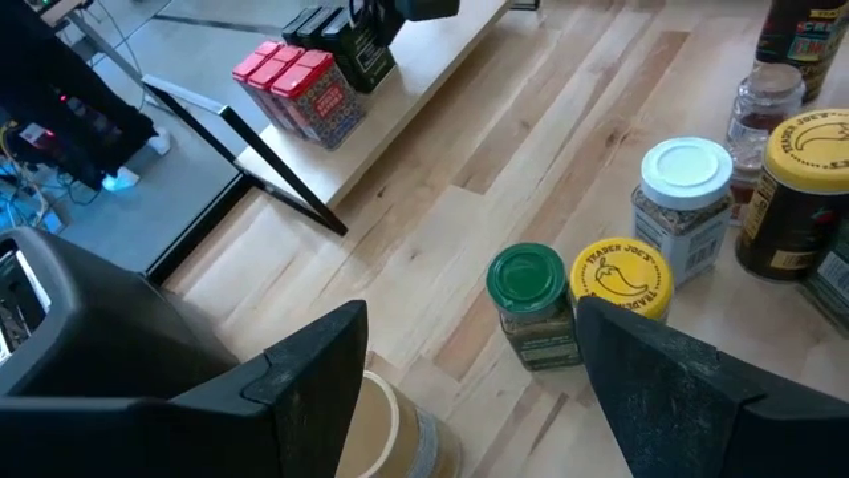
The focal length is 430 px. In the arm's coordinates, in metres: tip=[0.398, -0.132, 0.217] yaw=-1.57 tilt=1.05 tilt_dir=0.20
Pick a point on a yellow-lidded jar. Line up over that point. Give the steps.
Yellow-lidded jar: pixel (620, 272)
Spot straight below the gripper: (556, 473)
Offset right in the image ≈ 0.055 m
Offset up in the image ≈ 0.070 m
Image right, in the arm's axes = (cos(yaw), sin(yaw)) = (cos(-1.57), sin(-1.57)) = (0.001, -1.000)
Image up, in the arm's axes = (-sin(yaw), cos(yaw)) = (1.000, 0.001)
Move = offset right · image right + offset up · image up = 0.055 · (0.001, -1.000) + 0.070 · (1.000, 0.001) = (0.070, -0.055) m
New position = tip + move = (0.398, -0.132) + (0.070, -0.055) = (0.468, -0.187) m
Distance to move = √(0.070² + (-0.055)²) = 0.089 m
Lined up before the move (within 0.02 m)? 0.089 ≥ 0.02, so no
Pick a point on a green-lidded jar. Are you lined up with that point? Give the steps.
Green-lidded jar: pixel (525, 274)
Spot straight below the gripper: (556, 473)
Offset right in the image ≈ 0.008 m (measured parallel to the ground, though from here the point appears left of the landing spot)
Offset up in the image ≈ 0.081 m
Image right, in the arm's axes = (cos(yaw), sin(yaw)) = (cos(-1.57), sin(-1.57)) = (0.001, -1.000)
Image up, in the arm's axes = (-sin(yaw), cos(yaw)) = (1.000, 0.001)
Move = offset right · image right + offset up · image up = 0.008 · (0.001, -1.000) + 0.081 · (1.000, 0.001) = (0.081, -0.008) m
New position = tip + move = (0.398, -0.132) + (0.081, -0.008) = (0.479, -0.140) m
Distance to move = √(0.081² + (-0.008)²) = 0.081 m
Lined up (within 0.02 m)? 0.081 ≥ 0.02, so no
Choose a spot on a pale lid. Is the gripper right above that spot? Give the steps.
Pale lid: pixel (687, 166)
Spot straight below the gripper: (556, 473)
Offset right in the image ≈ 0.107 m
Offset up in the image ≈ 0.128 m
Image right, in the arm's axes = (cos(yaw), sin(yaw)) = (cos(-1.57), sin(-1.57)) = (0.001, -1.000)
Image up, in the arm's axes = (-sin(yaw), cos(yaw)) = (1.000, 0.001)
Move = offset right · image right + offset up · image up = 0.107 · (0.001, -1.000) + 0.128 · (1.000, 0.001) = (0.128, -0.107) m
New position = tip + move = (0.398, -0.132) + (0.128, -0.107) = (0.526, -0.239) m
Distance to move = √(0.128² + (-0.107)²) = 0.167 m
Lined up (within 0.02 m)? 0.167 ≥ 0.02, so no
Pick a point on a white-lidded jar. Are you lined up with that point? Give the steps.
White-lidded jar: pixel (682, 201)
Spot straight below the gripper: (556, 473)
Offset right in the image ≈ 0.098 m
Offset up in the image ≈ 0.109 m
Image right, in the arm's axes = (cos(yaw), sin(yaw)) = (cos(-1.57), sin(-1.57)) = (0.001, -1.000)
Image up, in the arm's axes = (-sin(yaw), cos(yaw)) = (1.000, 0.001)
Move = offset right · image right + offset up · image up = 0.098 · (0.001, -1.000) + 0.109 · (1.000, 0.001) = (0.109, -0.098) m
New position = tip + move = (0.398, -0.132) + (0.109, -0.098) = (0.507, -0.230) m
Distance to move = √(0.109² + (-0.098)²) = 0.147 m
Lined up (within 0.02 m)? 0.147 ≥ 0.02, so no
